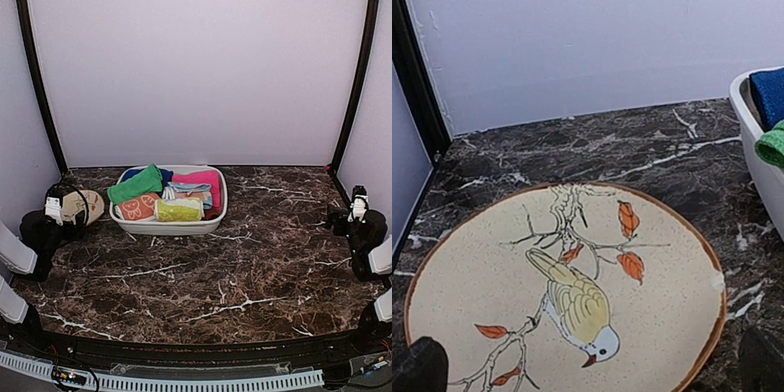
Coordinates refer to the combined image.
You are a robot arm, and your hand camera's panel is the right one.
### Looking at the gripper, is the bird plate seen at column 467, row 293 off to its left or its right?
Left.

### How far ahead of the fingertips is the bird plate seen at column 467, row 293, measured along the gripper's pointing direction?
About 0.110 m.

